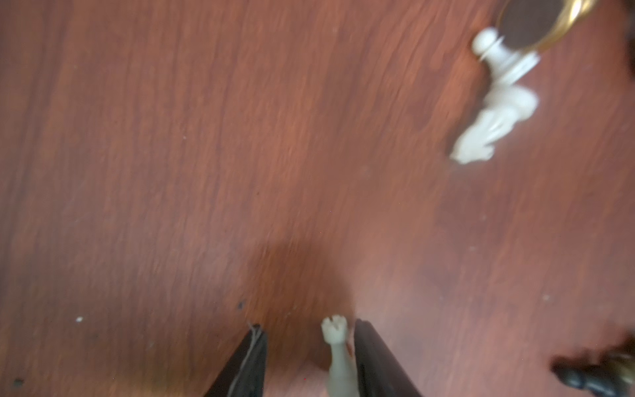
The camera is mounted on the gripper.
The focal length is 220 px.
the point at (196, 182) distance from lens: 90mm.
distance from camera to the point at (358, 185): 97mm.
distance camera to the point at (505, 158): 104mm.
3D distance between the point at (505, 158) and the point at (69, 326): 201mm.
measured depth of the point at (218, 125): 90mm.
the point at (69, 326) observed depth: 90mm.
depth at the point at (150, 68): 85mm.
